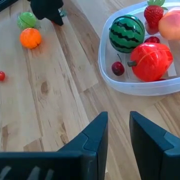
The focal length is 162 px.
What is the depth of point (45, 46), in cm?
41.9
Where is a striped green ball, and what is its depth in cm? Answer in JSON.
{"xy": [126, 33], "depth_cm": 27.2}
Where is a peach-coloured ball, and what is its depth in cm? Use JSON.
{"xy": [174, 24], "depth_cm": 25.6}
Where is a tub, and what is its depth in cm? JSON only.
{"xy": [179, 62], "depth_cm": 27.1}
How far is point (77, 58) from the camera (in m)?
0.353
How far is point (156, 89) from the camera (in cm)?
25.2
